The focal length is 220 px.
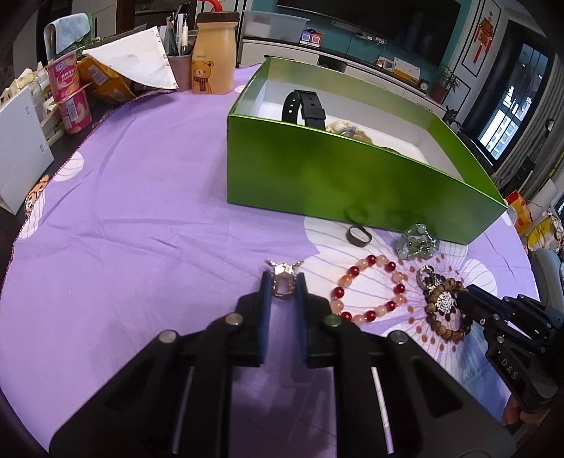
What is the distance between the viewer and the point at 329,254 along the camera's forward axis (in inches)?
5.99

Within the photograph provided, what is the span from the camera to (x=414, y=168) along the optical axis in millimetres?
119

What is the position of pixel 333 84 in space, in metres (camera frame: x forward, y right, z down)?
(0.250, 0.072, -0.193)

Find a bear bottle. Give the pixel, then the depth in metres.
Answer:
(211, 53), 0.226 metres

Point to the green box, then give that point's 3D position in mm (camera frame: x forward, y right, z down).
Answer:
[352,175], at (131, 45, -30)

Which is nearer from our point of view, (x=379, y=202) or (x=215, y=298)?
(x=215, y=298)

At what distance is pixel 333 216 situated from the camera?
16.5 centimetres

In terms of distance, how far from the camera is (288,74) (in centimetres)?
24.3

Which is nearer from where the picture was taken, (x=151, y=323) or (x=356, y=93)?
(x=151, y=323)

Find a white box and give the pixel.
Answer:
[21,148]

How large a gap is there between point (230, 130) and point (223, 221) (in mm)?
66

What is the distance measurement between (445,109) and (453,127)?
56.5 centimetres

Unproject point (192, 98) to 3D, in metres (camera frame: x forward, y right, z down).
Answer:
(0.263, -0.132, -0.186)

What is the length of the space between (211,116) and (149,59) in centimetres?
17.3

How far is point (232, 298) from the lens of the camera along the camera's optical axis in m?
0.121

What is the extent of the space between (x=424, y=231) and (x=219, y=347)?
0.570ft

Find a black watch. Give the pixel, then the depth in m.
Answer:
[304,109], 0.159 m

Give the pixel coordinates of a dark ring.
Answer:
[359,235]

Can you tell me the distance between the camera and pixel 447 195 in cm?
13.3

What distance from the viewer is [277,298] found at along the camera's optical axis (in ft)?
0.413

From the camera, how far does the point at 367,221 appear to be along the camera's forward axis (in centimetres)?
16.8
